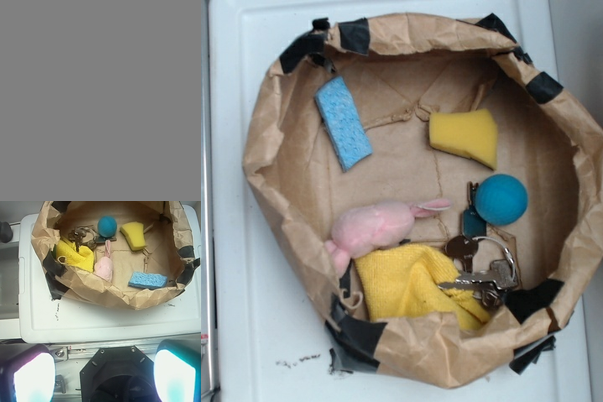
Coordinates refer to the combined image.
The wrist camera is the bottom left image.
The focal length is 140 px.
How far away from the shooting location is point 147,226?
1.032 feet

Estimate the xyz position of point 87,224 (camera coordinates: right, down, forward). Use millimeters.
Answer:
(-31, -184, 325)

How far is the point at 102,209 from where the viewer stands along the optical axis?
0.314 metres

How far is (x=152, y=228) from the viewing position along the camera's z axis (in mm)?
312

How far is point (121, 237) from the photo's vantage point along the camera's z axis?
1.043 ft

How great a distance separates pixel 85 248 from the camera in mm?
295

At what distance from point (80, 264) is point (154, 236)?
0.596ft

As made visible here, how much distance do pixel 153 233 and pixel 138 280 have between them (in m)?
0.125

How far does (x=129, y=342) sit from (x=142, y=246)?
8.42 inches

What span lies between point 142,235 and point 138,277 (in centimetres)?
9.7

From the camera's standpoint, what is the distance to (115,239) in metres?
0.313

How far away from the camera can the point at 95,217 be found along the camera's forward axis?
0.322m

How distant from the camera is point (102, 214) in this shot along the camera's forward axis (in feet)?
1.047

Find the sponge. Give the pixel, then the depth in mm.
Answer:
(148,279), 278 mm

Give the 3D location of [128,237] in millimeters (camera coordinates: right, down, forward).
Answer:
(62, -142, 304)
